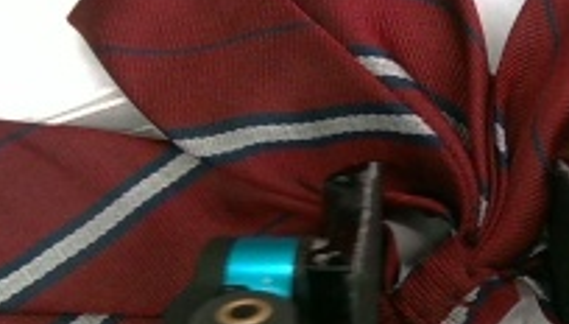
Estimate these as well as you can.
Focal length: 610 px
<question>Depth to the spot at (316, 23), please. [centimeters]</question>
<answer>The spot at (316, 23) sits about 9.0 cm away.</answer>
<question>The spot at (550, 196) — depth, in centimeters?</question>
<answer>8.2 cm or so.</answer>
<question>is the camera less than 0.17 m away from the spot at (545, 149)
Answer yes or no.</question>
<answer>Yes</answer>
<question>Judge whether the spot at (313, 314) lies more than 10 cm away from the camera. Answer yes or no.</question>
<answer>No</answer>
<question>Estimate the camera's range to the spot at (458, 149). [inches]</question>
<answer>Maybe 3.3 in.</answer>
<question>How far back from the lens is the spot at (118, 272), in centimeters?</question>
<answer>Roughly 10.0 cm.</answer>
